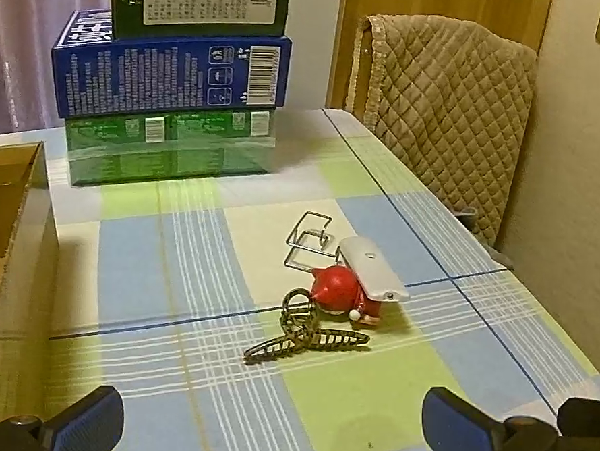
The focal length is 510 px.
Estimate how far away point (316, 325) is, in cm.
46.7
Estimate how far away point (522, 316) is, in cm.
49.9
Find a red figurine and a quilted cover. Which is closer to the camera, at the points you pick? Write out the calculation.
Red figurine: pixel (336, 290), depth ≈ 45.5 cm
Quilted cover: pixel (448, 98), depth ≈ 86.6 cm
Depths: 45.5 < 86.6
Answer: red figurine
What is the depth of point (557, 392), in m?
0.417
